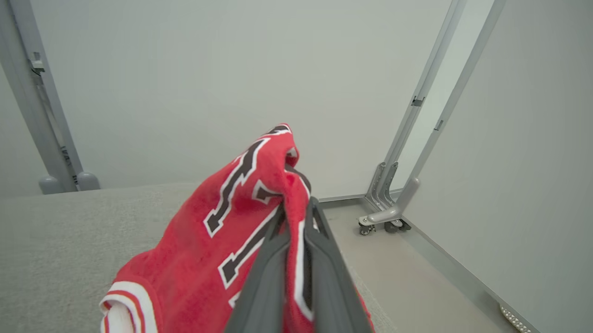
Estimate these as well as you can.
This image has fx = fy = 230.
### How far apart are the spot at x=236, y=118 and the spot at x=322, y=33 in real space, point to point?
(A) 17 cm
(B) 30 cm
B

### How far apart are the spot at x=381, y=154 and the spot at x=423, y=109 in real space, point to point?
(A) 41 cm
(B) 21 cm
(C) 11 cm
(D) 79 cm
B

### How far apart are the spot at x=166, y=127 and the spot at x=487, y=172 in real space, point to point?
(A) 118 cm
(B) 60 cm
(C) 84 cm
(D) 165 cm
C

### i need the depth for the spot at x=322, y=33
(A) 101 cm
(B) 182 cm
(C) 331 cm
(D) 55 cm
D

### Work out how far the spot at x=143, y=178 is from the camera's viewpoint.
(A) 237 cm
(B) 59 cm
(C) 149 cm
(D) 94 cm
B

